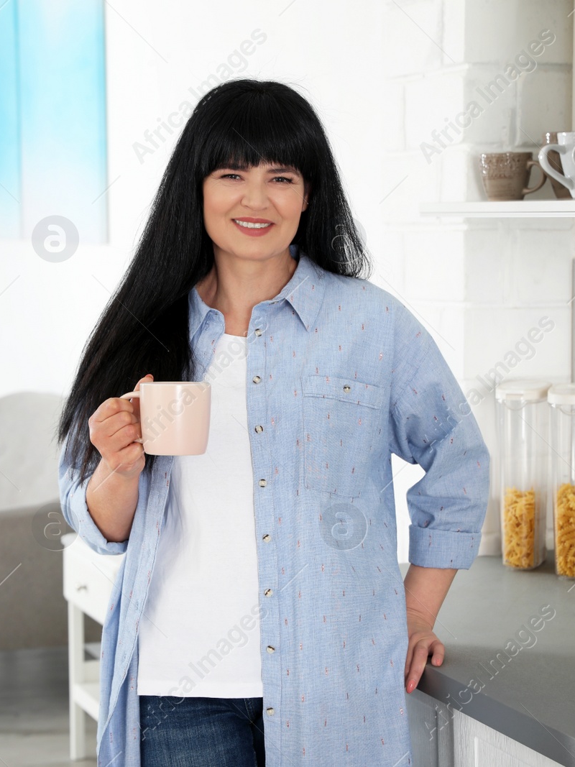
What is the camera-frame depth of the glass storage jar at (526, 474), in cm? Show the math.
Opposite edges: (523, 379), (517, 568)
Physical size across the view ≈ 31.5 cm
Apparent size = √((523 − 517)² + (568 − 379)²) = 189 px
Focal length ≈ 1110 px
Depth = focal length × physical size / apparent size = 1110 × 31.5 / 189 = 185.0 cm
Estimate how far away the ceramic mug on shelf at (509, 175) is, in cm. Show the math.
Opposite edges: (482, 177), (547, 177)
Physical size across the view ≈ 10.5 cm
Apparent size = 547 − 482 = 65 px
Depth = focal length × physical size / apparent size = 1110 × 10.5 / 65 = 179.3 cm
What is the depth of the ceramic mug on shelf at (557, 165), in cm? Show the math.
Opposite edges: (549, 132), (562, 199)
Physical size across the view ≈ 10.8 cm
Apparent size = √((562 − 549)² + (199 − 132)²) = 68 px
Depth = focal length × physical size / apparent size = 1110 × 10.8 / 68 = 176.3 cm
